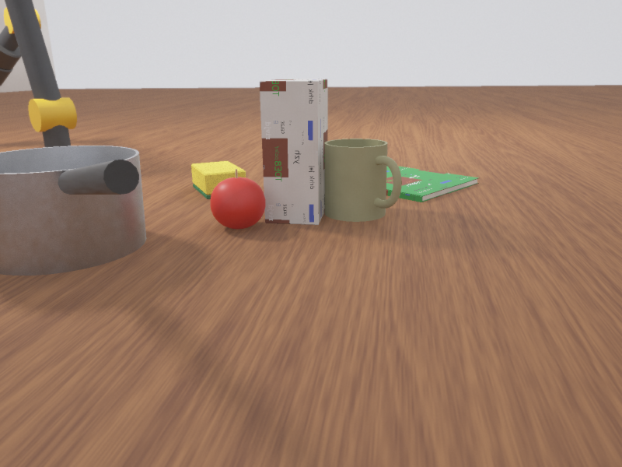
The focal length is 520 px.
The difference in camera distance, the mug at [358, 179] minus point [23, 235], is 15 cm.
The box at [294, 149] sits 59 cm from the camera.
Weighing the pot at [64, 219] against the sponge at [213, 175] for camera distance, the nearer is the pot.
